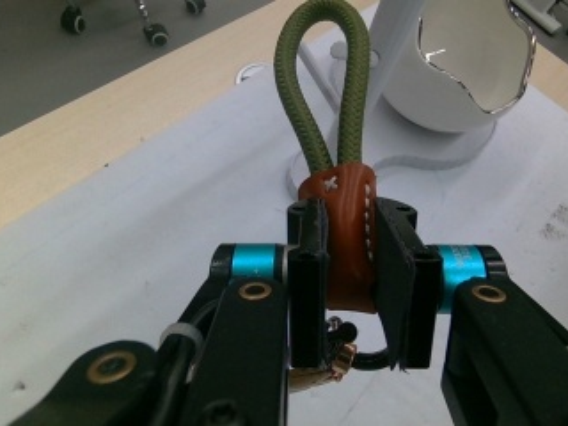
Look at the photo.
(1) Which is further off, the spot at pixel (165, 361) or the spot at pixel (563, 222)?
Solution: the spot at pixel (563, 222)
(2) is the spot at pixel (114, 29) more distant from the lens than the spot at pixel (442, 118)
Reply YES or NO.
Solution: YES
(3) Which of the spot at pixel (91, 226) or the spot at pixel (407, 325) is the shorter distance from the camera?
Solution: the spot at pixel (407, 325)
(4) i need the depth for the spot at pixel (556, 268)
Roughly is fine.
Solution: roughly 31 cm
